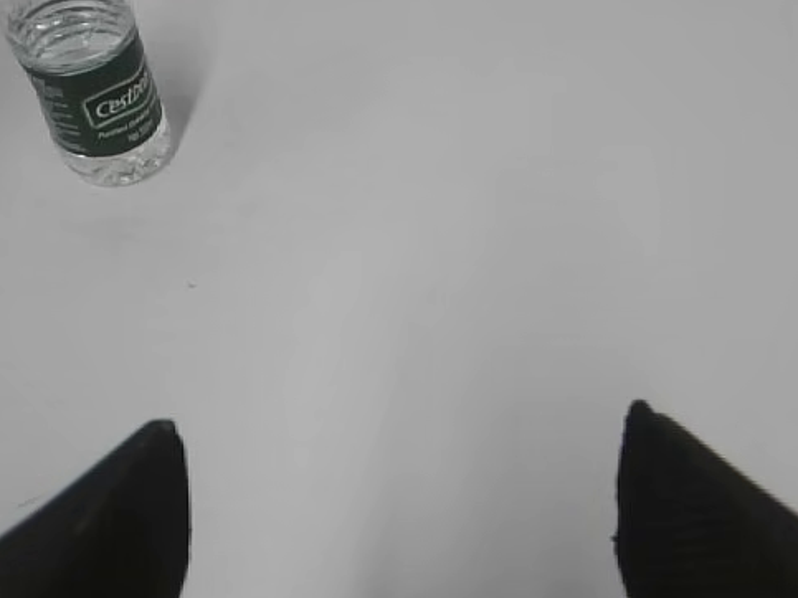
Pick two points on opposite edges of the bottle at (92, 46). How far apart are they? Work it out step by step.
True size ≈ 5.3 cm
Opposite edges: (25, 70), (139, 31)
Apparent size = √((139 - 25)² + (70 - 31)²) = 120 px
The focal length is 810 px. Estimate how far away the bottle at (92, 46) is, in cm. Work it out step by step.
Depth = focal length · true size / apparent size = 810 · 5.3 / 120 = 35.8 cm
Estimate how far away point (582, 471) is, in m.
0.343
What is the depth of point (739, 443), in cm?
35.1
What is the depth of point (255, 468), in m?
0.341
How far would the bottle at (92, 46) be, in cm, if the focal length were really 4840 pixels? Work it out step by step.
Depth = focal length · true size / apparent size = 4840 · 5.3 / 120 = 213.8 cm
